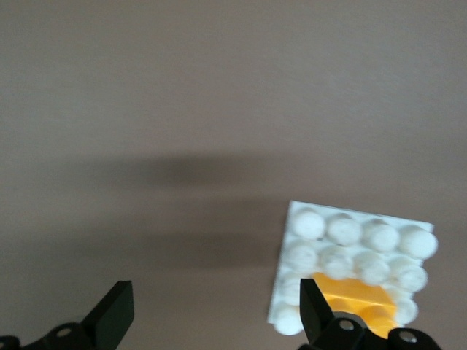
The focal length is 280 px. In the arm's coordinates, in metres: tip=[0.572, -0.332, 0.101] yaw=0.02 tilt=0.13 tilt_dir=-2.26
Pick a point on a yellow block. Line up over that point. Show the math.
Yellow block: pixel (347, 295)
Where the gripper would land: (235, 221)
Offset right in the picture ≈ 0.100 m
Offset up in the picture ≈ -0.056 m
Picture right, in the arm's axes = (cos(yaw), sin(yaw)) = (cos(0.02), sin(0.02)) = (1.000, 0.020)
Picture up, in the arm's axes = (-sin(yaw), cos(yaw)) = (-0.020, 1.000)
Move = offset right · picture right + offset up · picture up = 0.100 · (1.000, 0.020) + (-0.056) · (-0.020, 1.000) = (0.101, -0.054) m
New position = tip + move = (0.572, -0.332) + (0.101, -0.054) = (0.673, -0.386) m
Length of the move = √(0.101² + (-0.054)²) = 0.115 m
Lined up to begin with (within 0.02 m)? 0.115 ≥ 0.02, so no
